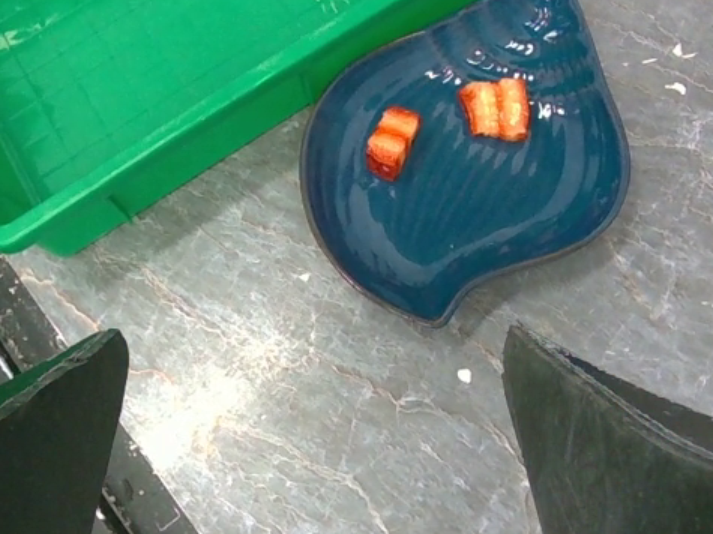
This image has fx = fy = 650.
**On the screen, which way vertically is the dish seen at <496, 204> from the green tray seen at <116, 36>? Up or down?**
Down.

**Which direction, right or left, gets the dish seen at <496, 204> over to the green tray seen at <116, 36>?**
Left.

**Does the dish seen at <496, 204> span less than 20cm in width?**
Yes.

